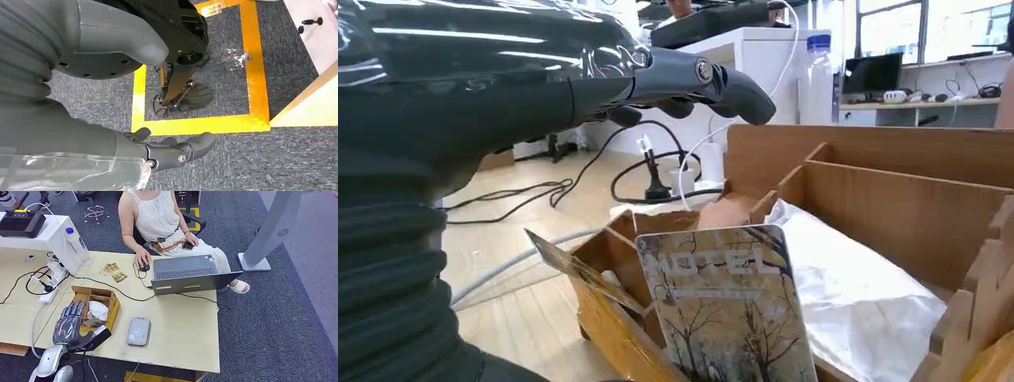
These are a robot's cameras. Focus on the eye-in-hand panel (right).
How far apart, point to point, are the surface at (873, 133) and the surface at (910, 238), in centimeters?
about 6.1 centimeters
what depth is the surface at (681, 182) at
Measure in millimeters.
about 476 millimeters
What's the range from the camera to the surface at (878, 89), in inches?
about 80.6 inches
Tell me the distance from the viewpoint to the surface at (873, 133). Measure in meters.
about 0.187 meters
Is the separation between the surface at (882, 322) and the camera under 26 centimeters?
yes
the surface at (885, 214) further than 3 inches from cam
yes
